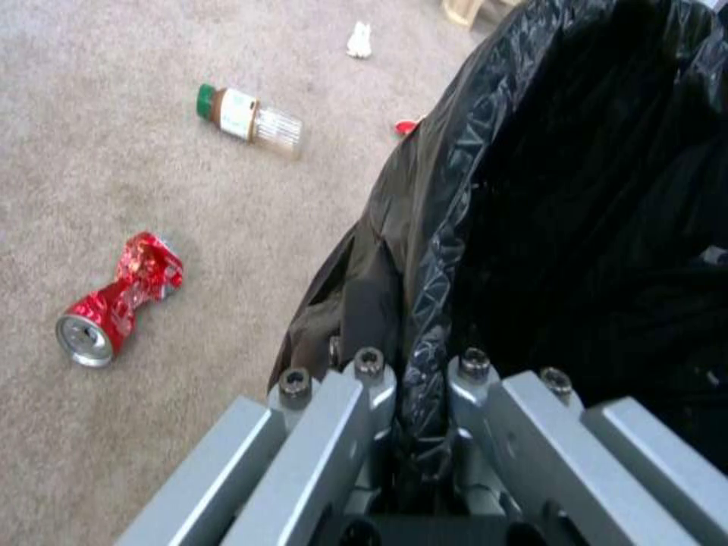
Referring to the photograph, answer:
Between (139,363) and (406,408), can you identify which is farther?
(139,363)

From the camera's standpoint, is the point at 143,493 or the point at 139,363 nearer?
the point at 143,493

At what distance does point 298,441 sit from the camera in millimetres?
74

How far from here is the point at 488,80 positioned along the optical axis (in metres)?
0.094

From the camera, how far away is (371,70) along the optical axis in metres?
0.880

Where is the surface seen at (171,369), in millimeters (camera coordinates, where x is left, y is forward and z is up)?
(210, 404, -79)

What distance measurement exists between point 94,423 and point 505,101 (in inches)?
16.55

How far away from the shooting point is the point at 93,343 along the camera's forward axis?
1.199ft

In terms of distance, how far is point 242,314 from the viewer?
1.527ft

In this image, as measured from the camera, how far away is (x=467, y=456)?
98 millimetres

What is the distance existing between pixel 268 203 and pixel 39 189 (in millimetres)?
278

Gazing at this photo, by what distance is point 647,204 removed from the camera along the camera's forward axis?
0.164 meters

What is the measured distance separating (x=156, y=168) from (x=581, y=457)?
1.919ft

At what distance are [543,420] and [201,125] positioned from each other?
636mm

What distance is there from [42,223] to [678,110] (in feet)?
1.895

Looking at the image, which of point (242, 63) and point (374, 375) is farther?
point (242, 63)

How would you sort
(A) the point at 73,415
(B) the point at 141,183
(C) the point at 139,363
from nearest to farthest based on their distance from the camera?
(A) the point at 73,415
(C) the point at 139,363
(B) the point at 141,183

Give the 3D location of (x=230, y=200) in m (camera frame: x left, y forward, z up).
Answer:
(0.195, 0.546, 0.080)

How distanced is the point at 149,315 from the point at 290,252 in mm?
189

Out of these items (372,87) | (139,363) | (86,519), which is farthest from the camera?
(372,87)

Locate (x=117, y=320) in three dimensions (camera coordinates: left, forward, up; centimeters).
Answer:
(25.0, 37.6, -3.6)

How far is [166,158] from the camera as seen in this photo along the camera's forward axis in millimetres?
542

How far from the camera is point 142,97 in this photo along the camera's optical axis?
585 mm
